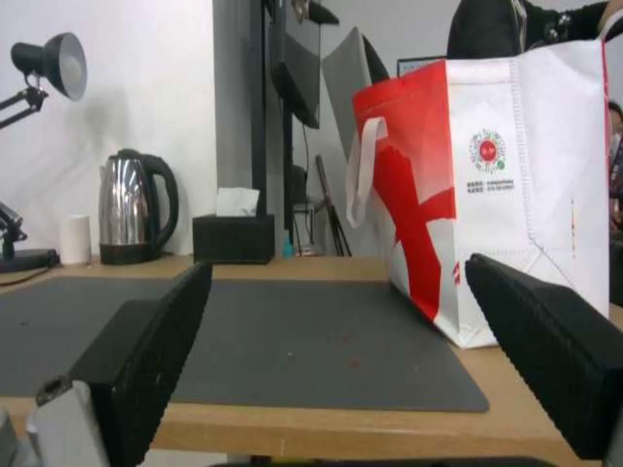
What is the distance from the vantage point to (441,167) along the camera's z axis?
0.408 metres

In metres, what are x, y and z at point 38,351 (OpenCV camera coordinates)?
(-0.361, 0.110, 0.407)

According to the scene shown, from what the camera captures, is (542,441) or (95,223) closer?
(542,441)

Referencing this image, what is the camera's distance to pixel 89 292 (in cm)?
61.9

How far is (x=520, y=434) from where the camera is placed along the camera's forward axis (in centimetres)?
25.4

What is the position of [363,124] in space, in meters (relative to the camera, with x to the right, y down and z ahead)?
(0.074, -0.130, 0.478)

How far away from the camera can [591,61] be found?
1.202ft

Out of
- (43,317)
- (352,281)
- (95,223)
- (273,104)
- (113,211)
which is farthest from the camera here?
(273,104)

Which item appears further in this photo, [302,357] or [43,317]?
[43,317]

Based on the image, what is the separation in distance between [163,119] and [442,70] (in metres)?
0.815

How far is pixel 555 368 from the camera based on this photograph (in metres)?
0.083

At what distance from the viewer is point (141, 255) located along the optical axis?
854 millimetres

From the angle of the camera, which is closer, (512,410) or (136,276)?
(512,410)

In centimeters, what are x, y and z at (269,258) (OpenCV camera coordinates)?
(-12.5, 4.2, 87.1)

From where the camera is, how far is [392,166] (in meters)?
0.459

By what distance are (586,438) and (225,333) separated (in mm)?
416

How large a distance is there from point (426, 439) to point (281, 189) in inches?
51.84

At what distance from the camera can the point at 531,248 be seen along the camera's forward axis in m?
0.378

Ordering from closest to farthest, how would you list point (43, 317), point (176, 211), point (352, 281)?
1. point (43, 317)
2. point (352, 281)
3. point (176, 211)

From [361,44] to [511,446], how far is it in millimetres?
1604

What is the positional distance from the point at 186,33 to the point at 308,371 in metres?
0.856

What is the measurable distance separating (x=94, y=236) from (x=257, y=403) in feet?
3.136

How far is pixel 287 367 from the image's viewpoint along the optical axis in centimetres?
35.6
